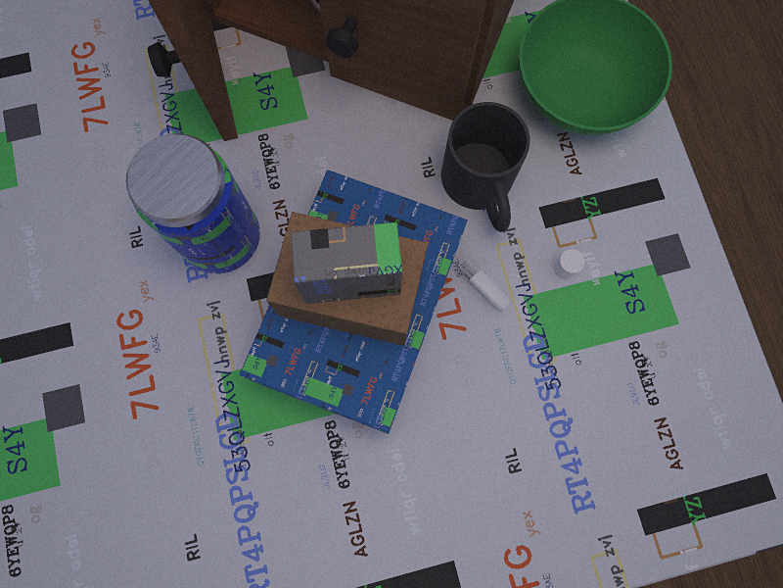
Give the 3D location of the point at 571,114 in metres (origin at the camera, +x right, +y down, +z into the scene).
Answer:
(0.176, -0.176, 0.643)

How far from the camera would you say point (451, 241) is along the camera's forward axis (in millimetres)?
555

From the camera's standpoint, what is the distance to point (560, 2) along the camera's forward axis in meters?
0.61

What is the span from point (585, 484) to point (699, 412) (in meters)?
0.12

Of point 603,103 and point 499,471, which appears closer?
point 499,471

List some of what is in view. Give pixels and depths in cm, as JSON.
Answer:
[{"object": "mug", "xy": [484, 151], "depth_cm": 63.4}, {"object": "bowl", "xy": [594, 65], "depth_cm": 65.5}]

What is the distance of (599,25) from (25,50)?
0.57 meters

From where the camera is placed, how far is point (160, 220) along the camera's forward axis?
0.47m

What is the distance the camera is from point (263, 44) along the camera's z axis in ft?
2.17

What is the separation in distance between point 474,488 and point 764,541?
0.25 metres

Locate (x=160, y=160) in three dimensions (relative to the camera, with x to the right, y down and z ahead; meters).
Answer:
(-0.169, -0.098, 0.481)

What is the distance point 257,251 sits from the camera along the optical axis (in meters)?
0.61

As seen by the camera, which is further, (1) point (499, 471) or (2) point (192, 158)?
(1) point (499, 471)

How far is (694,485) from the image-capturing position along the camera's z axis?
570 mm

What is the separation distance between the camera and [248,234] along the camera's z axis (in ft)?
1.87

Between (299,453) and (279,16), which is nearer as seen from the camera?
(299,453)

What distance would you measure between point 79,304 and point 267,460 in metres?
0.23

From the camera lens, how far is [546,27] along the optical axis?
0.63m
